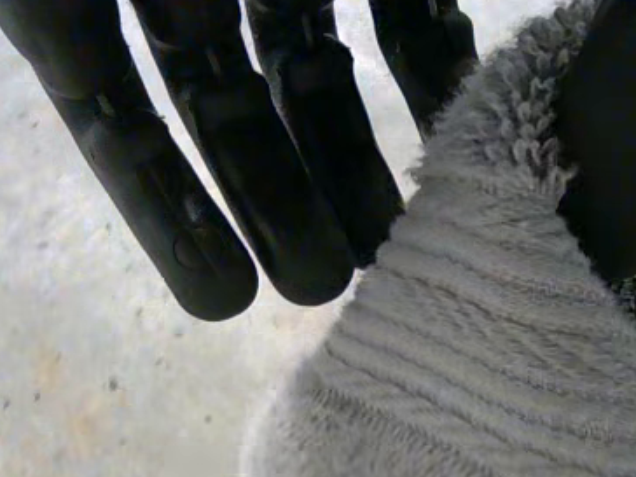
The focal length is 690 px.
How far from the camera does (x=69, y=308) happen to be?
623mm

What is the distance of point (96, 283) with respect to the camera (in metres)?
0.63

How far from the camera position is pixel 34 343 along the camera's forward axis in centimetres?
60.9

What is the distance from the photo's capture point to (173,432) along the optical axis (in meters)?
0.54

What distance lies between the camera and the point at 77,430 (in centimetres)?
55.8

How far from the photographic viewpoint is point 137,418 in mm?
556

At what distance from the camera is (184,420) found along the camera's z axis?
1.801 ft

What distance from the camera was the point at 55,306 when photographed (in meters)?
0.63

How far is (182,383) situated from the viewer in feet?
1.86
